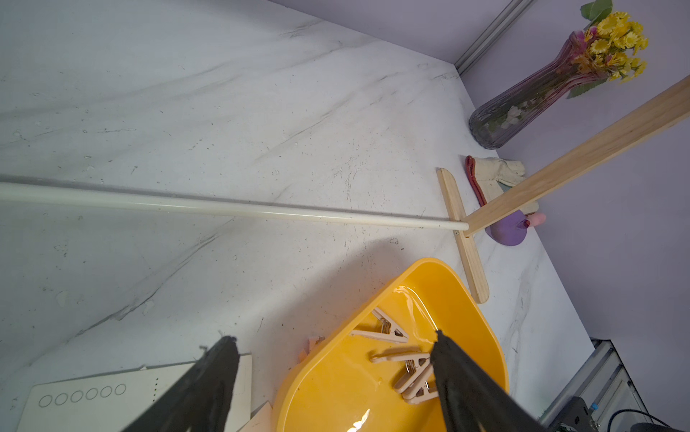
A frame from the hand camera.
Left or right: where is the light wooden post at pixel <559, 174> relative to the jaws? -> Right, no doubt.
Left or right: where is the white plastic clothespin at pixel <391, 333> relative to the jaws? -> Right, no doubt.
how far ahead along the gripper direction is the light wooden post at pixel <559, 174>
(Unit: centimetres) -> Still 21.8 centimetres.
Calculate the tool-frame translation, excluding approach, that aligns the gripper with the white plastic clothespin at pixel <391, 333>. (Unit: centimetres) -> Go 5.9 centimetres right and 15.1 centimetres down.
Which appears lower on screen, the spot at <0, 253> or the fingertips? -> In the picture, the fingertips appear lower than the spot at <0, 253>.
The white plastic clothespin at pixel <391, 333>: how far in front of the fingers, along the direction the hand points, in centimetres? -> Approximately 12.5 centimetres.
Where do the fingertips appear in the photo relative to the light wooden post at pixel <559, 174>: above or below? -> The fingertips appear below the light wooden post at pixel <559, 174> in the photo.
